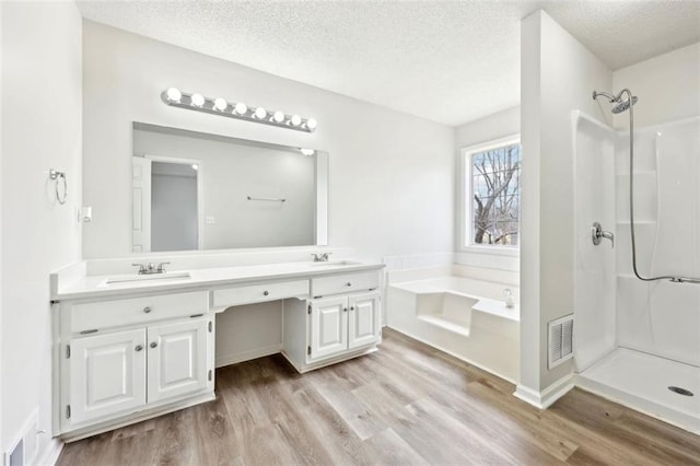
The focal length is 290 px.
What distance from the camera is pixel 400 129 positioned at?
134 inches

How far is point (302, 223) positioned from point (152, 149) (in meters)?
1.28

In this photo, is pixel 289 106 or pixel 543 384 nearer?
pixel 543 384

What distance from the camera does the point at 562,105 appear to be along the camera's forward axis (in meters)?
2.01

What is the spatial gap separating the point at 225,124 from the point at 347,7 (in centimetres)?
124

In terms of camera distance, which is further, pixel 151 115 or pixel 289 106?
pixel 289 106

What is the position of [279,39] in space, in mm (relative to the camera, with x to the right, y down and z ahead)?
(-503, -1377, 2102)

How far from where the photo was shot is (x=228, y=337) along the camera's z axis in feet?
7.93

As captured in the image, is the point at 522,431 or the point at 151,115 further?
the point at 151,115

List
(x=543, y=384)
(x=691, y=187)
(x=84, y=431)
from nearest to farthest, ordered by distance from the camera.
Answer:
(x=84, y=431) < (x=543, y=384) < (x=691, y=187)

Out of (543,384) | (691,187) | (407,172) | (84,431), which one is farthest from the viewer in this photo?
(407,172)

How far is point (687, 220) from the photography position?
2.26 meters

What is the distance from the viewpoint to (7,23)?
1.02 meters

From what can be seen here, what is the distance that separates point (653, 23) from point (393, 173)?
219 cm

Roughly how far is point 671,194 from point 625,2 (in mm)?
1495

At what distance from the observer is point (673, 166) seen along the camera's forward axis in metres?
2.31

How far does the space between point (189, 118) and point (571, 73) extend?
9.21 ft

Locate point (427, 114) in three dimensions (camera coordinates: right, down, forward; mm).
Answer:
(906, -1395, 3463)

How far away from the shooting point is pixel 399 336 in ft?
10.0

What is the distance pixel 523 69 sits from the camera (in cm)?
195

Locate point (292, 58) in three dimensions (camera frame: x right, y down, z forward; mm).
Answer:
(-453, -1375, 2322)

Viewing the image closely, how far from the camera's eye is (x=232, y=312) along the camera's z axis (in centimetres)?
243

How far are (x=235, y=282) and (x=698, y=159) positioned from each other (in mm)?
3448
